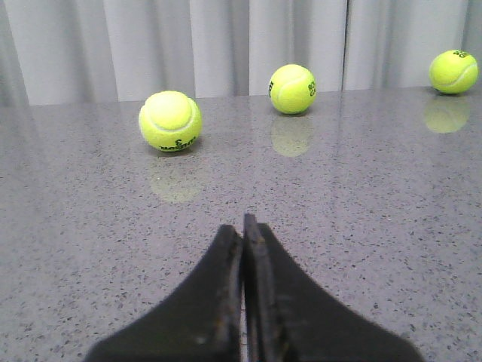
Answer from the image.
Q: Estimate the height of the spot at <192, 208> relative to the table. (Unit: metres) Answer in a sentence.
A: It's 0.000 metres up.
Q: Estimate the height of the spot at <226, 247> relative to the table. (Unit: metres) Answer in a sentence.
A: Its height is 0.091 metres.
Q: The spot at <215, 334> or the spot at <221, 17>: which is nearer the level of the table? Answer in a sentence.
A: It's the spot at <215, 334>.
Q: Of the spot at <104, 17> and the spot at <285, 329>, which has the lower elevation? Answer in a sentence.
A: The spot at <285, 329> is lower.
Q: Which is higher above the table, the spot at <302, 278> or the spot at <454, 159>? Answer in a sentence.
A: The spot at <302, 278> is higher.
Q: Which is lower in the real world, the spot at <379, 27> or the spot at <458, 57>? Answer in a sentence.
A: The spot at <458, 57> is lower.
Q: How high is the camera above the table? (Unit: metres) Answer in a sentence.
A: The camera is at 0.154 metres.
